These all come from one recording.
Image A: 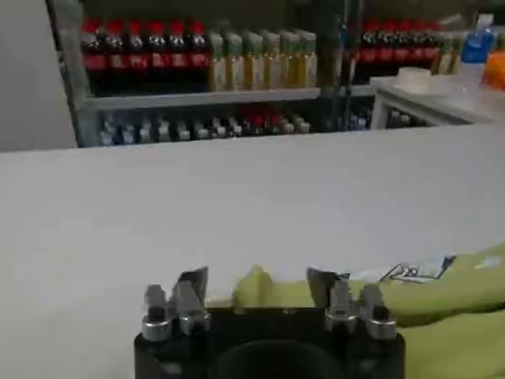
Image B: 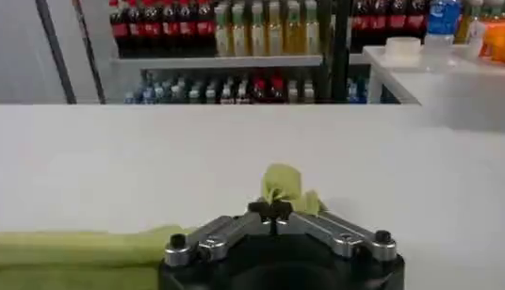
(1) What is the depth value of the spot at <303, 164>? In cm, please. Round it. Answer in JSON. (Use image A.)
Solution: {"result_cm": 53}
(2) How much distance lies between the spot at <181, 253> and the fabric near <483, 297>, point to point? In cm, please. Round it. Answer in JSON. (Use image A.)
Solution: {"result_cm": 25}
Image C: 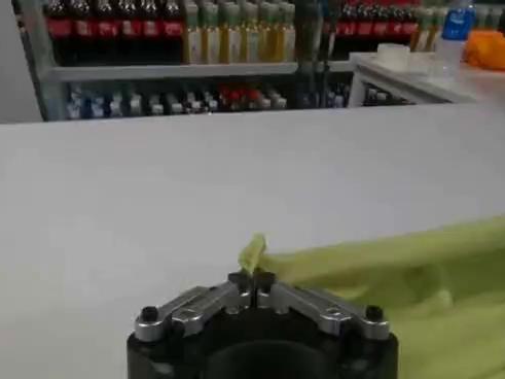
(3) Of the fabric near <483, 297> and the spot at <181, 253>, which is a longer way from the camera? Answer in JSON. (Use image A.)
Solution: {"result": "spot at <181, 253>"}
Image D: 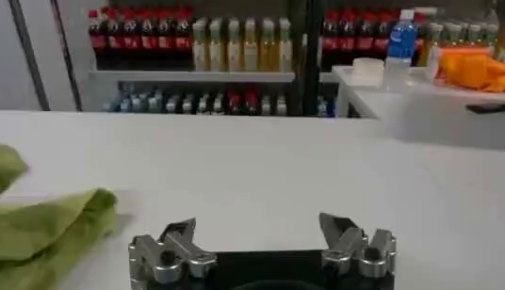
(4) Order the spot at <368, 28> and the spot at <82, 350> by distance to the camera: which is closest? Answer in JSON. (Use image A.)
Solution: {"result": "spot at <82, 350>"}
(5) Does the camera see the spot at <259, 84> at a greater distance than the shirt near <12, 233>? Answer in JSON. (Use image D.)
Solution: {"result": true}
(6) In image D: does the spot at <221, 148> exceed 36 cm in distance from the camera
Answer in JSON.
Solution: {"result": true}
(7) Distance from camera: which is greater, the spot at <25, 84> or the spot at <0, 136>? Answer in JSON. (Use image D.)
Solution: {"result": "spot at <25, 84>"}
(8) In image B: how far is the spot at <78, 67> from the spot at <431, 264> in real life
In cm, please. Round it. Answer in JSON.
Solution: {"result_cm": 221}
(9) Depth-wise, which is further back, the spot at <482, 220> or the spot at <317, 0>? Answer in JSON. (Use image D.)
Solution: {"result": "spot at <317, 0>"}
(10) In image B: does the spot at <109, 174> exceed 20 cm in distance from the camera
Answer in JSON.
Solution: {"result": true}
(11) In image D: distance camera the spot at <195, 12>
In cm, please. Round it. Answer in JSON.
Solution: {"result_cm": 153}
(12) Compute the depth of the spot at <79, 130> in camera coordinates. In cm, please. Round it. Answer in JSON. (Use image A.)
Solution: {"result_cm": 111}
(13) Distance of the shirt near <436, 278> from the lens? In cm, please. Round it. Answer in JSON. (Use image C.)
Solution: {"result_cm": 28}
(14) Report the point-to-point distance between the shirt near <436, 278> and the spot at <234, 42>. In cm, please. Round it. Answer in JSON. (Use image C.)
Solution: {"result_cm": 113}
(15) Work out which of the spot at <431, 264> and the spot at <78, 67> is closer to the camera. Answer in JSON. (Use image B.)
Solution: {"result": "spot at <431, 264>"}
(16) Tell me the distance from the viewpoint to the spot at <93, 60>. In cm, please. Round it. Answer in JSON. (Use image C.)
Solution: {"result_cm": 110}
